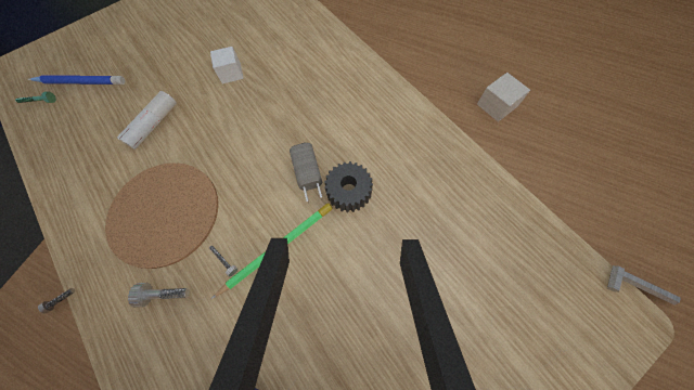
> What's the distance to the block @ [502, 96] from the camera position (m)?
The block @ [502, 96] sits about 0.284 m away.
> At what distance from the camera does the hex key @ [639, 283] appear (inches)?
Roughly 9.2 in.
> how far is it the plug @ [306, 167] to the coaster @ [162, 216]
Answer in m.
0.141 m
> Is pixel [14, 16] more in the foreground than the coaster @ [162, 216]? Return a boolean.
False
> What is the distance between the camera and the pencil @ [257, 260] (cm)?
Maybe 25.1 cm.
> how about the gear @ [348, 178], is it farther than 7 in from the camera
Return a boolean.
True
